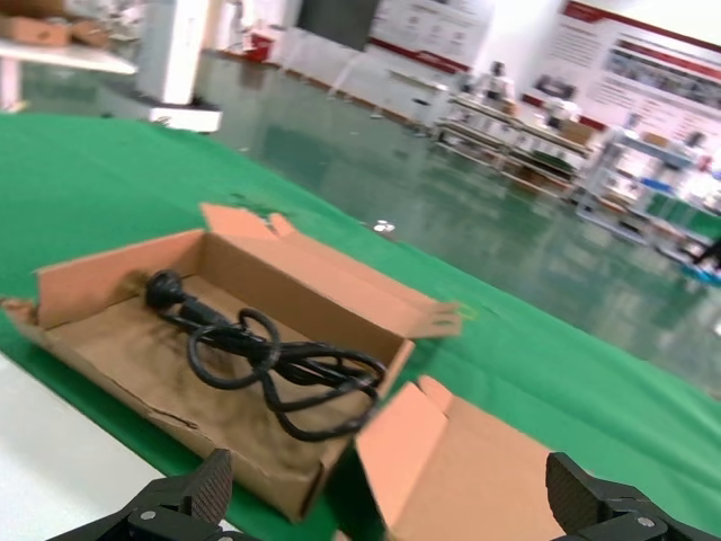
Compared with the squarer box at pixel (91, 282), is the spot at pixel (593, 295) closer to the camera? Answer: no
Compared with the spot at pixel (237, 503), is the spot at pixel (692, 174) closer to the camera? Answer: no
Compared with the spot at pixel (563, 55), is the spot at pixel (134, 191) closer to the camera? Answer: yes
